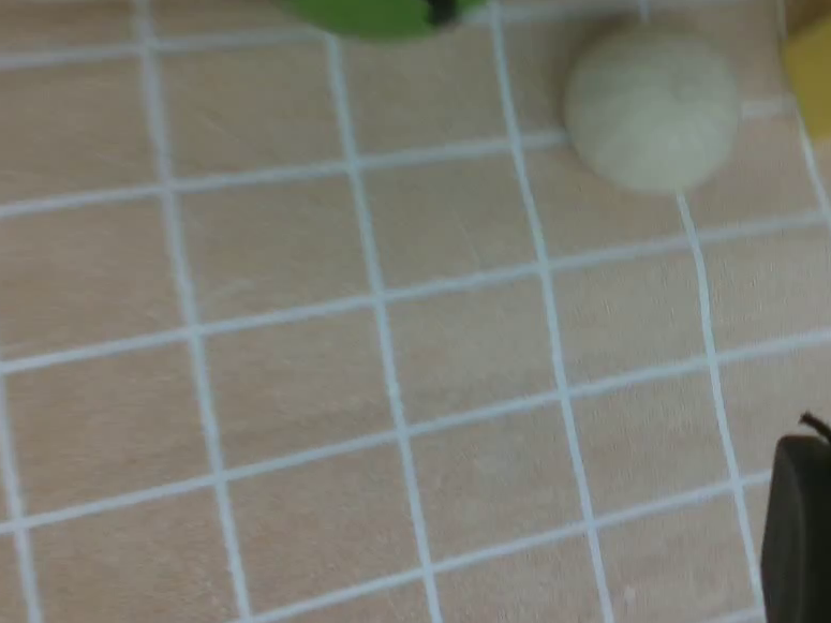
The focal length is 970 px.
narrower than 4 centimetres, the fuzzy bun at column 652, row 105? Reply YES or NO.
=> NO
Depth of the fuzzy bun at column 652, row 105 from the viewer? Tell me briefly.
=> From the lens, the fuzzy bun at column 652, row 105 is about 26.3 centimetres away.
